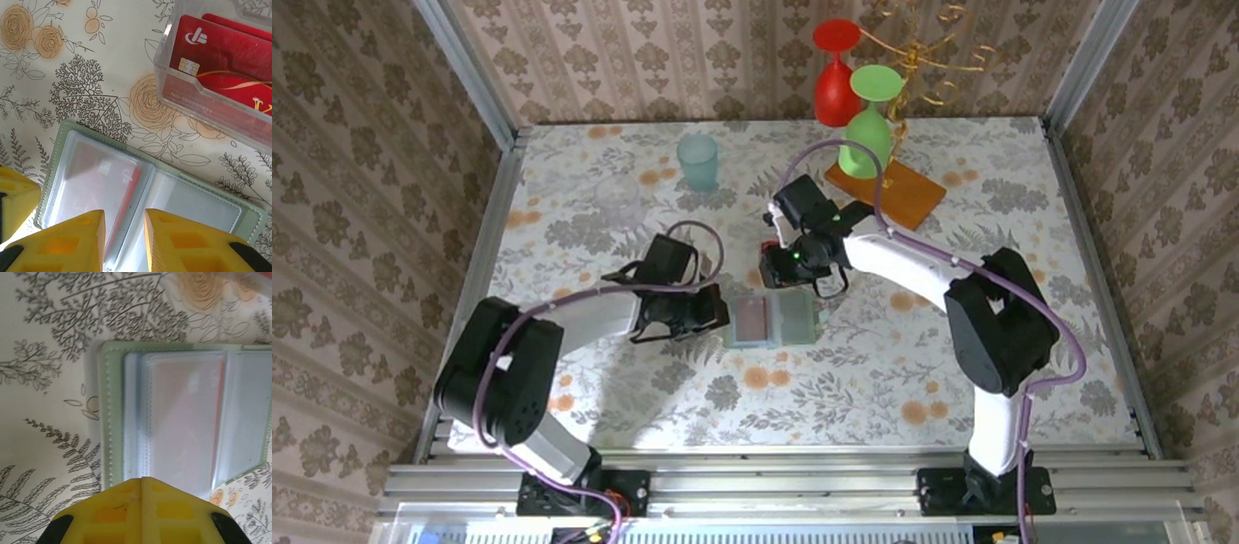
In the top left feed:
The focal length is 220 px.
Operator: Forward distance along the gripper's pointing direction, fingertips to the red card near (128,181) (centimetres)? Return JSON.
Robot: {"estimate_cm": 6.0}
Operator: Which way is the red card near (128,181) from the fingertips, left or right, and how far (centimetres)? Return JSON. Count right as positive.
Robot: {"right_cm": 0.4}
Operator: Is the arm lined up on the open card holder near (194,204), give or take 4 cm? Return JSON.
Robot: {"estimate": false}
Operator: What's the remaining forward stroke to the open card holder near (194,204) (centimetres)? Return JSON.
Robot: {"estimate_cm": 4.4}
